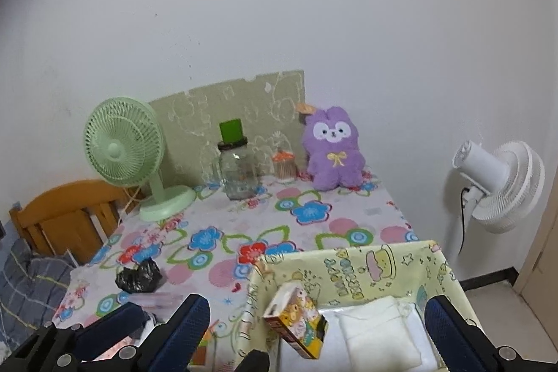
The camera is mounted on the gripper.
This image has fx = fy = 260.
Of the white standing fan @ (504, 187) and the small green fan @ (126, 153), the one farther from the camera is the white standing fan.
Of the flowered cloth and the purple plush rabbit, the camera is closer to the flowered cloth.
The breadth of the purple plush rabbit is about 121 mm.
